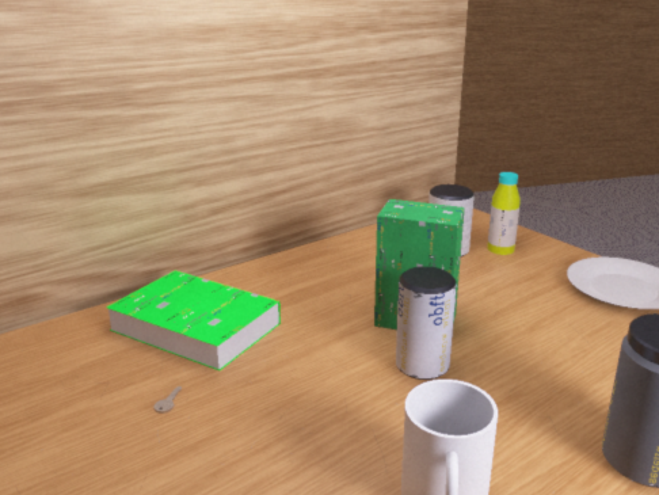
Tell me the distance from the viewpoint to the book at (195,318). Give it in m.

The distance from the camera to the book at (195,318) is 0.833m.

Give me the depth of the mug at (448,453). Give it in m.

The distance between the camera and the mug at (448,453) comes out to 0.531m.

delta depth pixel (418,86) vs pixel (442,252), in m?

Along the optical axis, pixel (418,86) lies beyond pixel (442,252) by 0.383m.

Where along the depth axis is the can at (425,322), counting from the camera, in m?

From the lens, the can at (425,322) is about 0.728m away.

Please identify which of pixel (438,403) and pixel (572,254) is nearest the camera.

The nearer to the camera, of pixel (438,403) and pixel (572,254), is pixel (438,403).

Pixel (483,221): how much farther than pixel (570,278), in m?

Subtracting the depth of pixel (570,278) from that of pixel (483,221) gives 0.258m.

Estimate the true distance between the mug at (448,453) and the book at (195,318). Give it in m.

The distance from the mug at (448,453) to the book at (195,318) is 0.411m.

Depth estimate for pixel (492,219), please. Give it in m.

From the viewpoint of this photo, pixel (492,219) is 1.075m away.

